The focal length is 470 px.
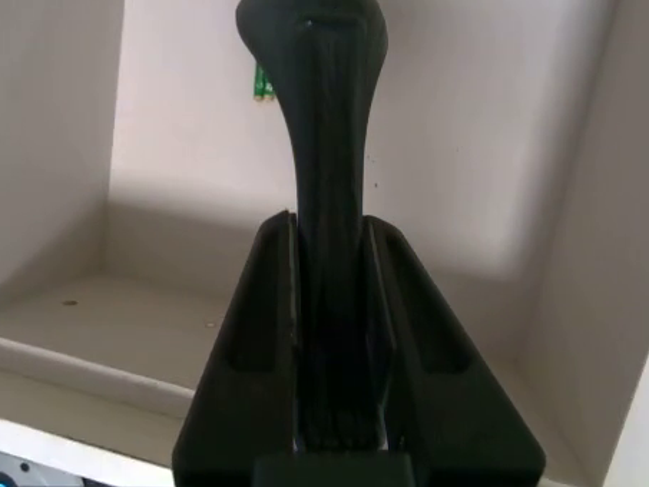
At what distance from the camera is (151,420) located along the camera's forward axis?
0.765ft

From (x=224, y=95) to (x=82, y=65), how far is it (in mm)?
99

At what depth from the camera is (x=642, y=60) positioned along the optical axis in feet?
0.82

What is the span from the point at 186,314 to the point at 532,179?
261mm

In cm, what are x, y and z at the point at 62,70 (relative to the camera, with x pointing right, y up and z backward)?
(-17.0, 11.2, -29.0)

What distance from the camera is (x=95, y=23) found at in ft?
1.02

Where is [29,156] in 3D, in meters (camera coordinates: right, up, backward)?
(-0.184, 0.054, -0.278)

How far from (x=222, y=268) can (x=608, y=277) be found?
0.852 feet

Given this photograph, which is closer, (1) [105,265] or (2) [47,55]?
(2) [47,55]

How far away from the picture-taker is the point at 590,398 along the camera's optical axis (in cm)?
22.9

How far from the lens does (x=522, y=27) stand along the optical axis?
315 mm

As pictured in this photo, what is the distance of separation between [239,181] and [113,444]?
0.21m

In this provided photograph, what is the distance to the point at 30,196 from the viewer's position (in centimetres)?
28.6

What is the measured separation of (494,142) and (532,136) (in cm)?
2.4

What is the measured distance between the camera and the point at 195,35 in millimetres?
341

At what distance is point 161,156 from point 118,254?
91 mm

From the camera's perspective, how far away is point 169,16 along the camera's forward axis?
1.109ft

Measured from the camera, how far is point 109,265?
1.249 ft

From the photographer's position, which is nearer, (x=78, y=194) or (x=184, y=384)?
(x=184, y=384)

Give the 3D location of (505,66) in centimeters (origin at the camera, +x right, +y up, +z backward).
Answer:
(12.1, 11.9, -32.1)
